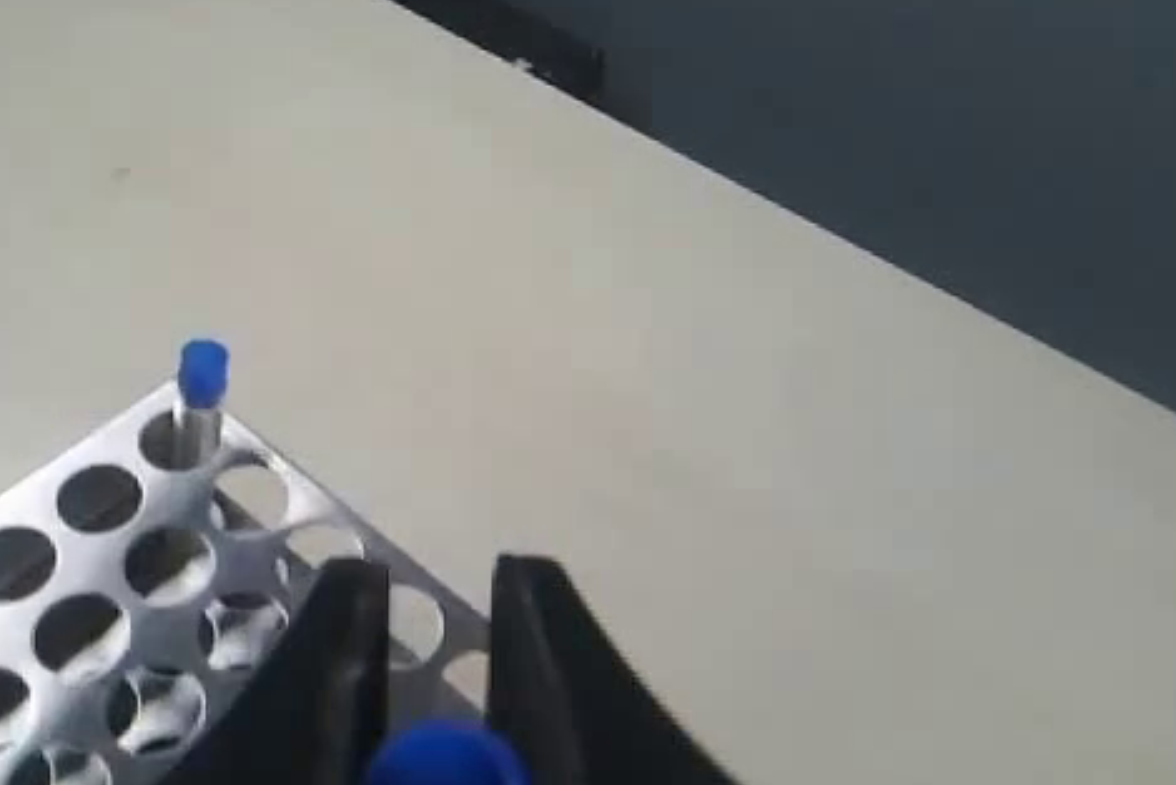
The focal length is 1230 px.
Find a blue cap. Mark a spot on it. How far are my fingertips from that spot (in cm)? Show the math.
Where the fingertips would meet: pixel (442, 644), depth: about 12.0 cm
Blue cap: pixel (204, 357), depth: about 30.6 cm
Forward = object depth - fingertip depth = 30.6 - 12.0 = 18.6 cm
Right of the fingertips: about -6.0 cm
Down from the fingertips: about -2.2 cm
Total distance = sqrt(forward^2 + right^2 + down^2) = sqrt(18.6^2 + (-6.0)^2 + (-2.2)^2) = 19.7 cm
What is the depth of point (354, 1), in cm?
66.2
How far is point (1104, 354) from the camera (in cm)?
79.7
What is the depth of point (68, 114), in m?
0.571
